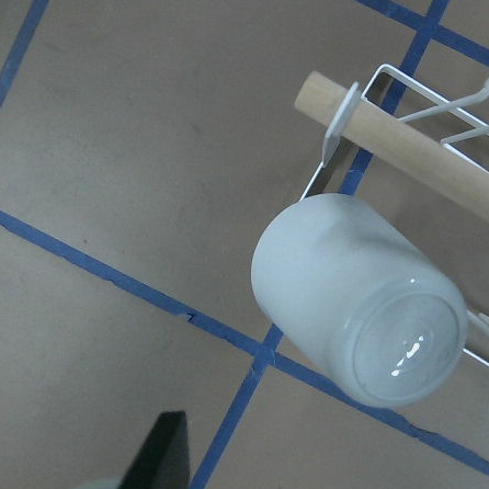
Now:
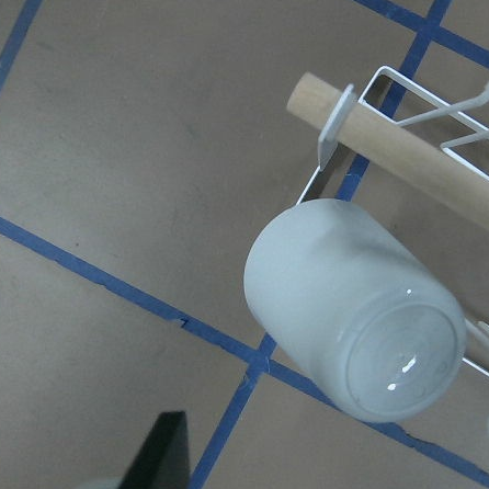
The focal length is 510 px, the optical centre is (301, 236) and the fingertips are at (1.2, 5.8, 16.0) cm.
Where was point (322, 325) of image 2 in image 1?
[329, 314]
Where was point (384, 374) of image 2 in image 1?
[389, 360]
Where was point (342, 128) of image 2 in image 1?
[348, 125]
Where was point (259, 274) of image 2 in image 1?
[266, 267]
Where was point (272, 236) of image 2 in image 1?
[278, 230]
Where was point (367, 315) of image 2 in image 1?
[373, 304]
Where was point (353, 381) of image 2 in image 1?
[359, 366]
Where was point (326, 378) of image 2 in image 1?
[333, 365]
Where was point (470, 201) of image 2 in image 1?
[471, 193]
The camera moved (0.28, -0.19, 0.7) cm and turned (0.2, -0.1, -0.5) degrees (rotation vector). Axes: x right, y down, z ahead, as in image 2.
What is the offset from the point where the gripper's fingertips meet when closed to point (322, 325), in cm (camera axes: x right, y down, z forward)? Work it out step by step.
In image 1: (329, 314)
Lens distortion: small
With the camera's turn undone = (329, 314) rotated by (-0.2, 0.1, 0.5) degrees = (329, 316)
Shift in y = 316 − 325 = -9 px, too small to triangulate
Depth ≈ 18.1 cm
Right of the camera = (x − centre x) × depth ÷ focal length = (322 − 301) × 18.1 ÷ 510 = 0.7 cm
Down from the camera = (y − centre y) × depth ÷ focal length = (325 − 236) × 18.1 ÷ 510 = 3.2 cm
From the fingertips = (right, down, depth) − fingertips = (0.7, 3.2, 18.1) − (1.2, 5.8, 16.0) = (-0.5, -2.6, 2.1) cm
Between the fingers? no
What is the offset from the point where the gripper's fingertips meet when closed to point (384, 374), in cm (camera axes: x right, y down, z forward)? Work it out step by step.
In image 1: (389, 360)
Lens distortion: small
With the camera's turn undone = (389, 360) rotated by (-0.2, 0.1, 0.5) degrees = (389, 363)
Shift in y = 363 − 374 = -11 px
Pixels from centre = 363 − 236 = 127 px
Depth = (focal length × move down − pixels from centre × move ahead) ÷ shift = (510 × (-0.19) − 127 × 0.7) ÷ (-11) = (-96.9 − 88.9) ÷ (-11) = -185.8 ÷ (-11) = 16.9 cm
Right of the camera = (x − centre x) × depth ÷ focal length = (384 − 301) × 16.9 ÷ 510 = 2.8 cm
Down from the camera = (y − centre y) × depth ÷ focal length = (374 − 236) × 16.9 ÷ 510 = 4.6 cm
From the fingertips = (right, down, depth) − fingertips = (2.8, 4.6, 16.9) − (1.2, 5.8, 16.0) = (1.6, -1.2, 0.9) cm
Between the fingers? maybe
